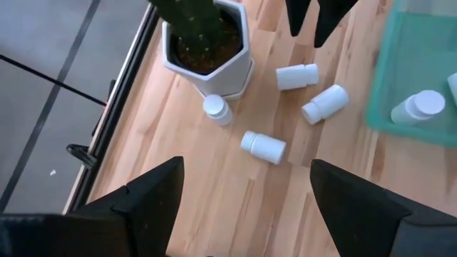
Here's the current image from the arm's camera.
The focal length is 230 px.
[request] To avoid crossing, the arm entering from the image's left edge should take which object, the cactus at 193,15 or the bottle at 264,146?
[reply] the cactus
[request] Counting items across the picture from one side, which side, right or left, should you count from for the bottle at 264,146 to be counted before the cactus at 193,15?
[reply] right
